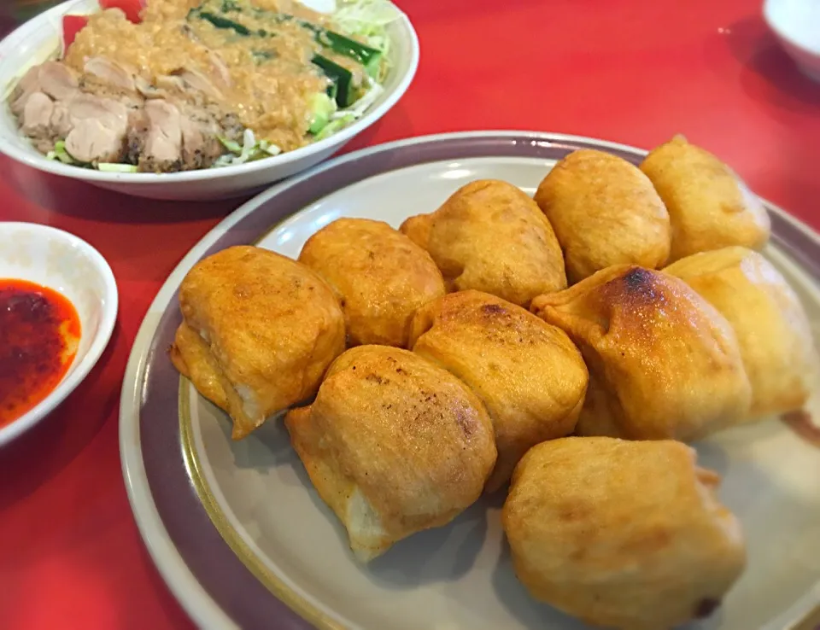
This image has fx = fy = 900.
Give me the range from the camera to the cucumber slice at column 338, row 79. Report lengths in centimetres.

40.7

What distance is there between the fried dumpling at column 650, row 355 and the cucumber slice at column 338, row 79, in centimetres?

21.8

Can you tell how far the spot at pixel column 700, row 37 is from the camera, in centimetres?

48.4

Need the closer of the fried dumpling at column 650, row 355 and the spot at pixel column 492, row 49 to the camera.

fried dumpling at column 650, row 355

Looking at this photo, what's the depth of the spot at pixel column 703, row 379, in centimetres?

25.0

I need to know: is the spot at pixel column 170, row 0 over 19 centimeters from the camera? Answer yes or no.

Yes.

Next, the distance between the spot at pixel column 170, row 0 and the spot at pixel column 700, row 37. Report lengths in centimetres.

27.6

